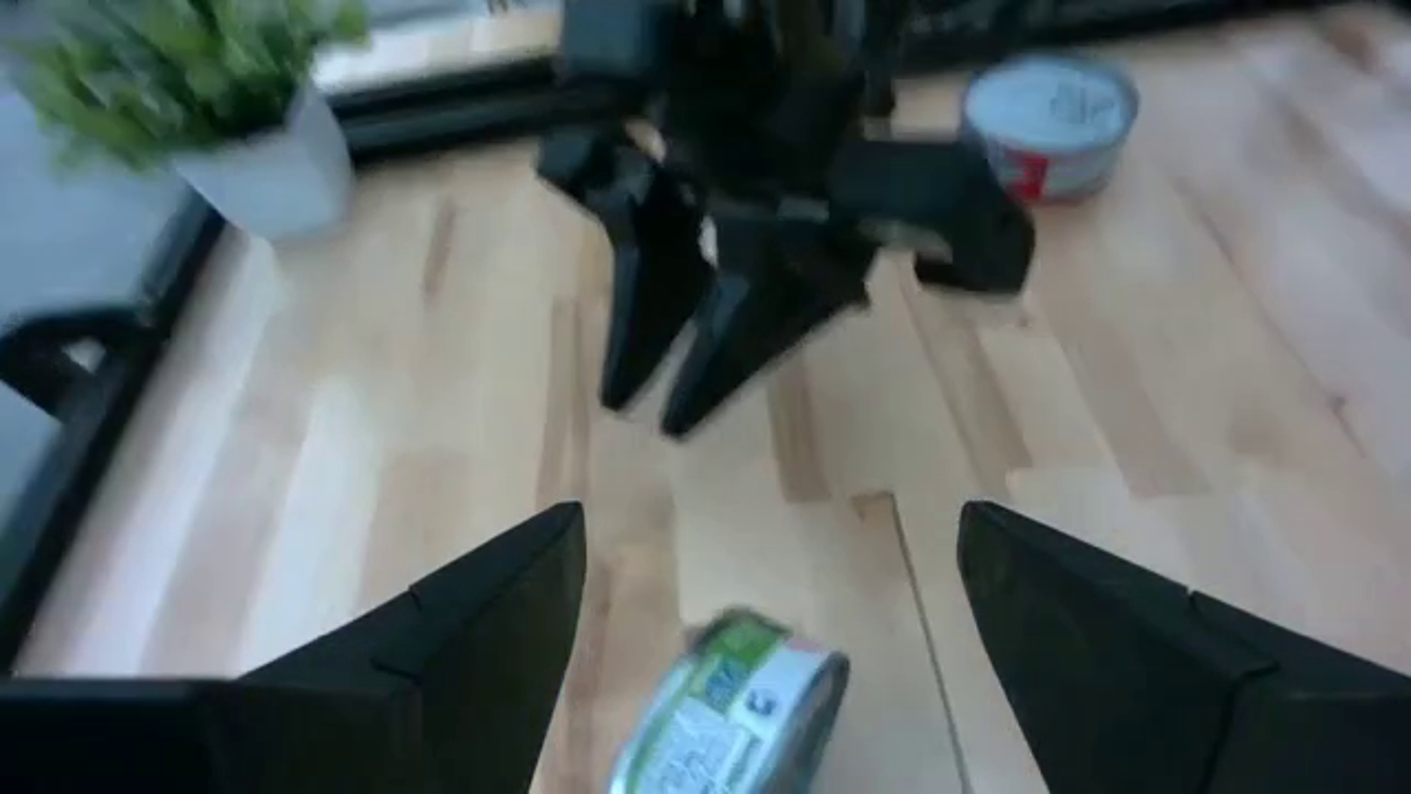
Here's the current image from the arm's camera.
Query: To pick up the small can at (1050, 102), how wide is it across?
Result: about 8 cm
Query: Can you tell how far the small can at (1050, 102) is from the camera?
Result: about 36 cm
